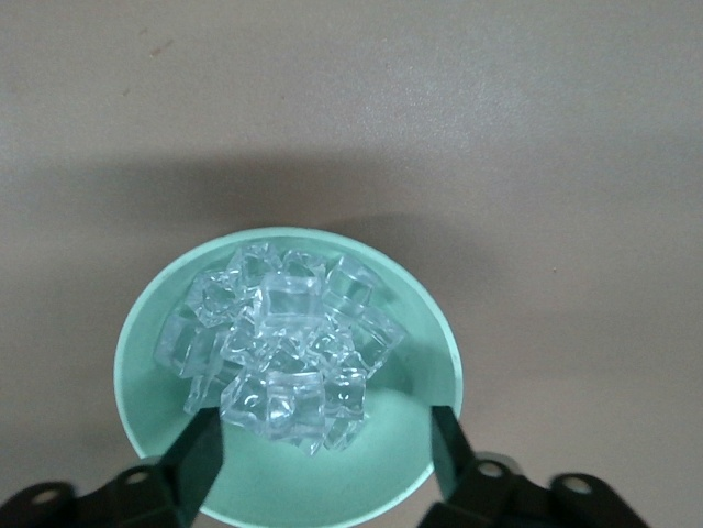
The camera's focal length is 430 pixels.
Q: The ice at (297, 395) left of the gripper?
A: yes
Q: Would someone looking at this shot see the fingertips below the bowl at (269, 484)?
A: no
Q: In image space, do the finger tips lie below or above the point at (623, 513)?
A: above
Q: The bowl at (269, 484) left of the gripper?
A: yes
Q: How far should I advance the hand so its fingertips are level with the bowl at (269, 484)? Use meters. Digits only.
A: 0.029
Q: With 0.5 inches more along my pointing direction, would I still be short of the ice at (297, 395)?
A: yes
